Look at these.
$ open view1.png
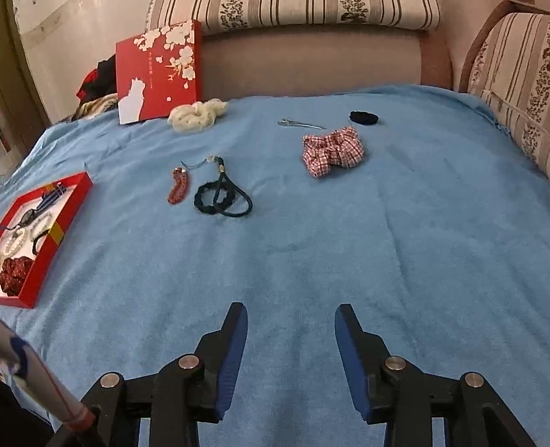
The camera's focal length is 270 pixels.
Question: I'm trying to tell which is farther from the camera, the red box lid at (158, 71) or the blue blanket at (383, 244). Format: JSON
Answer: {"answer": "red box lid"}

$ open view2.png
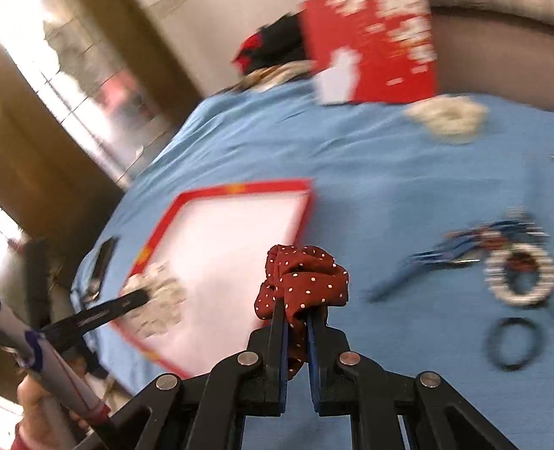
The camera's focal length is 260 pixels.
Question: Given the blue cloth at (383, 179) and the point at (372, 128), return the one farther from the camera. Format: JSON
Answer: {"answer": "point at (372, 128)"}

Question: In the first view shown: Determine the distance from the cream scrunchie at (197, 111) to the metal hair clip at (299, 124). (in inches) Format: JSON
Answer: {"answer_in": 8.3}

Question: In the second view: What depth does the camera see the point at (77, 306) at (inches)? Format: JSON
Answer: {"answer_in": 18.5}

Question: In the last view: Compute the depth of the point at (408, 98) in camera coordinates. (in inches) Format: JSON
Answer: {"answer_in": 15.1}

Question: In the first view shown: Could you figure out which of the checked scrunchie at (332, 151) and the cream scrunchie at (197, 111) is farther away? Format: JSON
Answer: {"answer": "cream scrunchie"}

